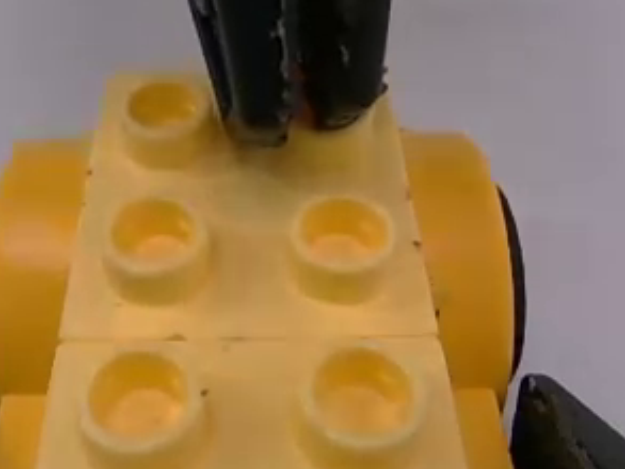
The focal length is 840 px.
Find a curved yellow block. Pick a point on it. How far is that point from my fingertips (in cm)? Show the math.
Where the fingertips would meet: pixel (260, 429), depth ≈ 9.5 cm
Curved yellow block: pixel (35, 207), depth ≈ 9.0 cm
Forward = object depth − fingertip depth = 9.0 − 9.5 = -0.5 cm
Right of the fingertips ≈ -2.4 cm
Down from the fingertips ≈ -2.6 cm
Distance = √(forward² + right² + down²) = √((-0.5)² + (-2.4)² + (-2.6)²) = 3.6 cm
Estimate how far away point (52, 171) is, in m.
0.094
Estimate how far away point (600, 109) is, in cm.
14.7
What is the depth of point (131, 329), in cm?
7.0
